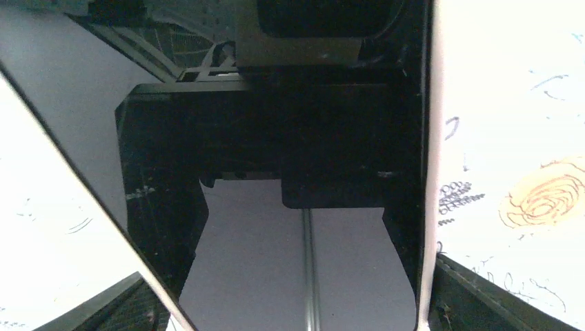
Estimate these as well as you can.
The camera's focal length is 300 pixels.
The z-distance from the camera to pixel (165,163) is 71 mm.
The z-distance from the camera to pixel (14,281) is 99 mm.
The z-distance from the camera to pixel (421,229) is 84 mm.
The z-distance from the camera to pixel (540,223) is 84 mm.
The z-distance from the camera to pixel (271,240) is 85 mm.
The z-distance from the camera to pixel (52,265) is 95 mm.
